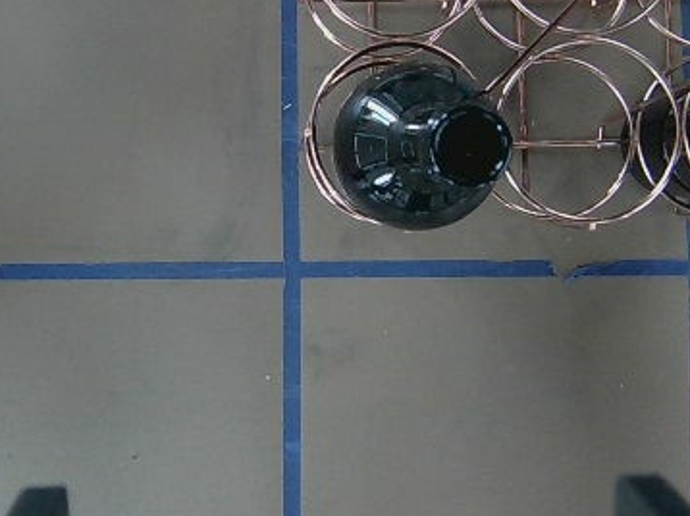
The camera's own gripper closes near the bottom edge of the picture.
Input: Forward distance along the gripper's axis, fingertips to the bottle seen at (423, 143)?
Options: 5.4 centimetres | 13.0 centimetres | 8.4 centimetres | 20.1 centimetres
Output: 13.0 centimetres
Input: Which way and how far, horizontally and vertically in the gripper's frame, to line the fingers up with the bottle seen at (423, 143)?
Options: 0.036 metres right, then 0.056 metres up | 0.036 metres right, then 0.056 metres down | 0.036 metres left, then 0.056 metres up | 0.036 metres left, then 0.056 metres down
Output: 0.036 metres right, then 0.056 metres up
